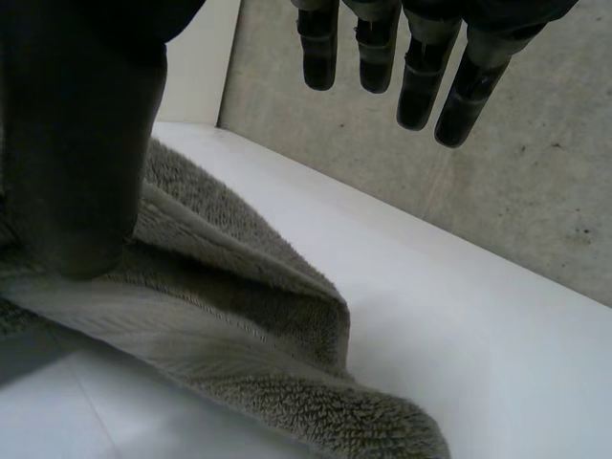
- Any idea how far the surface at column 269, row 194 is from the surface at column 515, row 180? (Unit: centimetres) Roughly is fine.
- around 35 cm
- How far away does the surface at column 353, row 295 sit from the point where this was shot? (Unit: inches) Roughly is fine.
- around 12 in
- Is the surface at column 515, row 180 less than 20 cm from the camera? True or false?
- false
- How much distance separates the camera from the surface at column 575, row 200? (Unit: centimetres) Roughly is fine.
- around 49 cm
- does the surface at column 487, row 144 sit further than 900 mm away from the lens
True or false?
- false
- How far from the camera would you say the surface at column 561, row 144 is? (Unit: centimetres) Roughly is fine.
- around 49 cm
